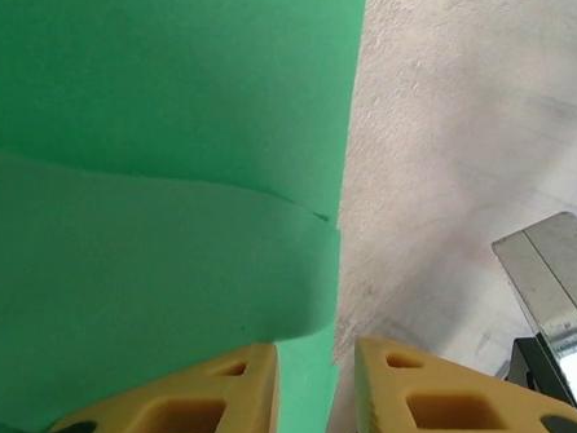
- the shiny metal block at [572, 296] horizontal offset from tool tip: 0.06 metres right
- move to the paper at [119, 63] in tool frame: 0.02 metres left / 0.06 metres up / 0.02 metres back
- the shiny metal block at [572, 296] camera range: 0.12 metres
